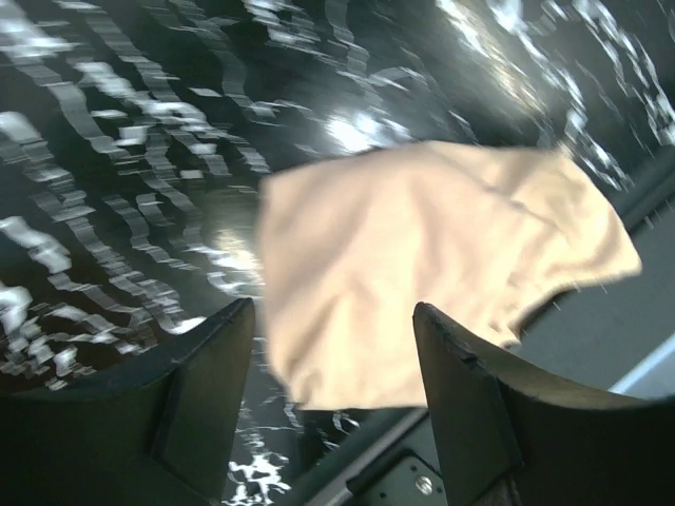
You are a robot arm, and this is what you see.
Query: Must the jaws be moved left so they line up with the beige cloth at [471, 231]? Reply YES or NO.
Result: NO.
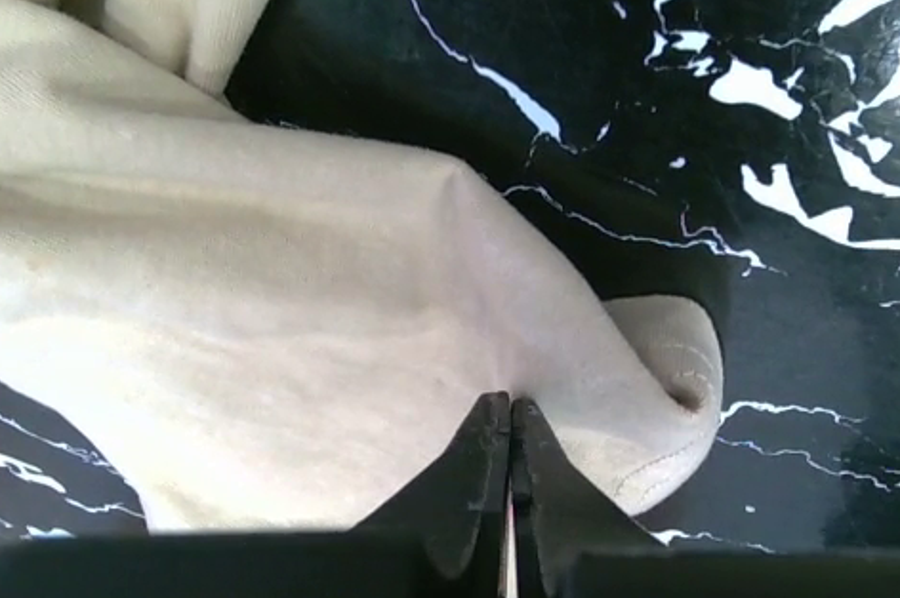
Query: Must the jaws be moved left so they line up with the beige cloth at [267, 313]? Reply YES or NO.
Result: YES.
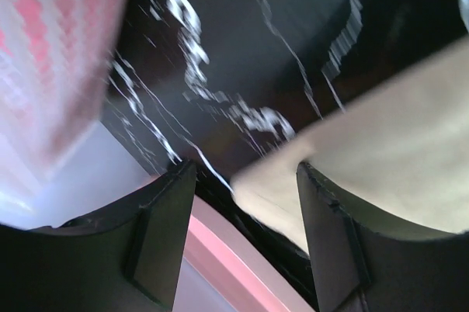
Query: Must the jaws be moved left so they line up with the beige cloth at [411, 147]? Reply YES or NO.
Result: NO.
